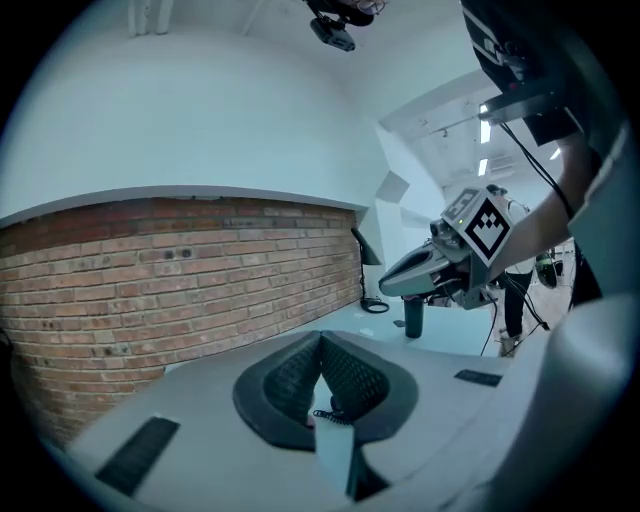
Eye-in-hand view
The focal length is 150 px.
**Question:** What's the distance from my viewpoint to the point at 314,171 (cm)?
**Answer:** about 70.5 cm

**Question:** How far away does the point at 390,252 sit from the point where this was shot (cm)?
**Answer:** about 101.0 cm

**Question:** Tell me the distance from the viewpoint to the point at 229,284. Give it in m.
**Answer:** about 0.572 m

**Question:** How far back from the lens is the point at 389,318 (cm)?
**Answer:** about 70.4 cm

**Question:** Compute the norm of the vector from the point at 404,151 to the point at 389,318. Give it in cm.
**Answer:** about 248.1 cm

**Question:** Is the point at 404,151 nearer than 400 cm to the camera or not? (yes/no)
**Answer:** yes

